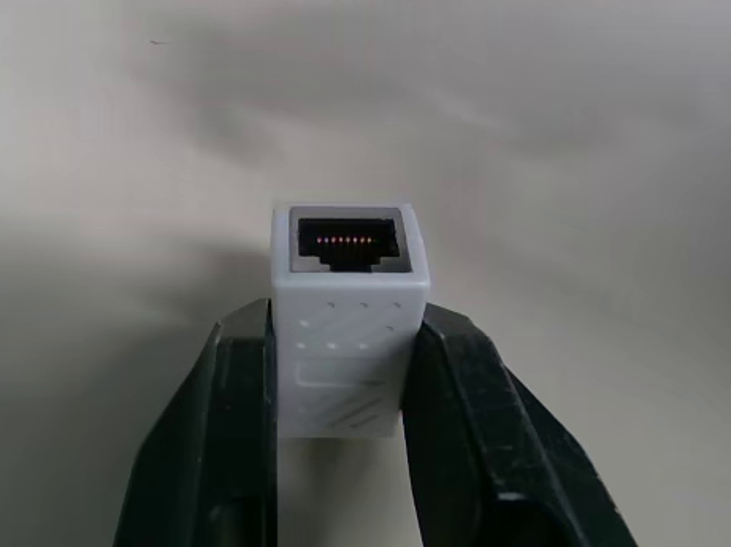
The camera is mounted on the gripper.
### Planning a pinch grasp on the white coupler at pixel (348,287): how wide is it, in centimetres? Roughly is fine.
2 cm

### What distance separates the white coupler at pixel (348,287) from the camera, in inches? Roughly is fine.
3 in

